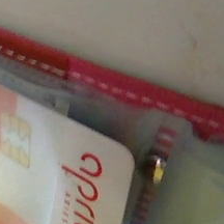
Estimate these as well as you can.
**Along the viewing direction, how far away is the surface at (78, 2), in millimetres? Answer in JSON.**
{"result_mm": 74}

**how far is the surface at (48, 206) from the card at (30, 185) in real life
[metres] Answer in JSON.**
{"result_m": 0.006}

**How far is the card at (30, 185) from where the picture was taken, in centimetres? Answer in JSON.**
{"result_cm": 8.9}

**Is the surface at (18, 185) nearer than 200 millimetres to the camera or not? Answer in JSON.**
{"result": true}

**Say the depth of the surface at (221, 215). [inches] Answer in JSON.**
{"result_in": 2.8}

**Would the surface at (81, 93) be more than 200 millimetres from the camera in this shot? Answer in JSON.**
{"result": false}

